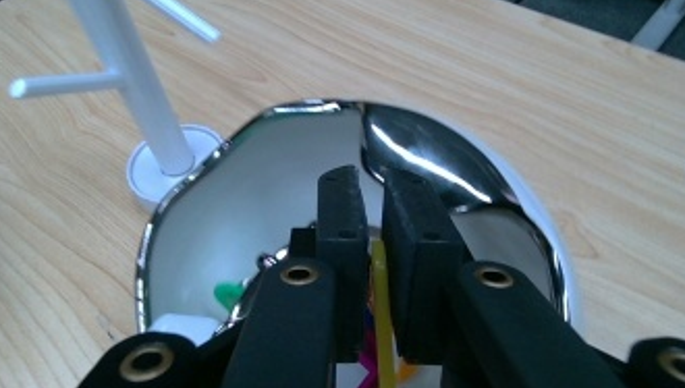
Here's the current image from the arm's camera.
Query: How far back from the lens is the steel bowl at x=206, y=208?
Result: about 163 millimetres
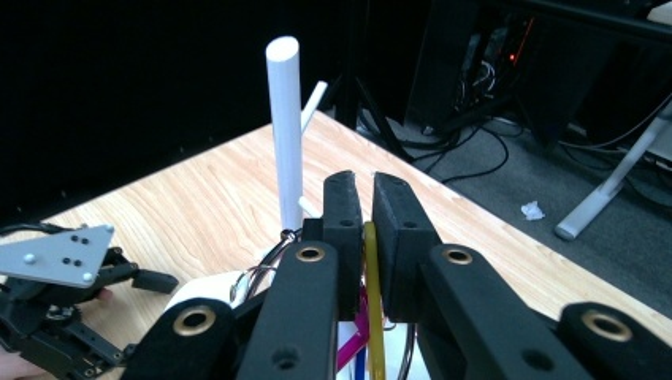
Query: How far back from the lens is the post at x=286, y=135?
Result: about 232 millimetres
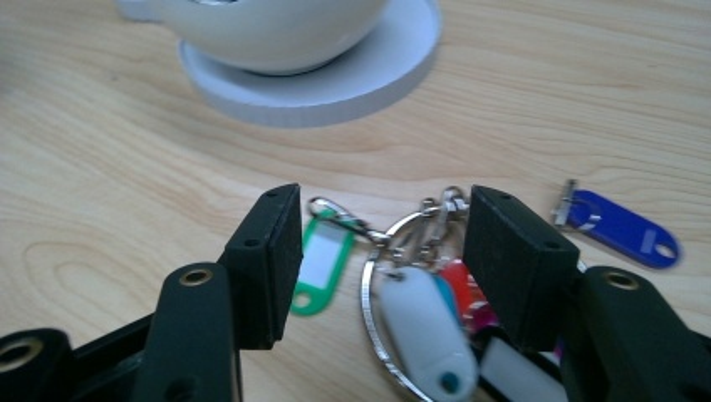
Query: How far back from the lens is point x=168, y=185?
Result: about 183 millimetres
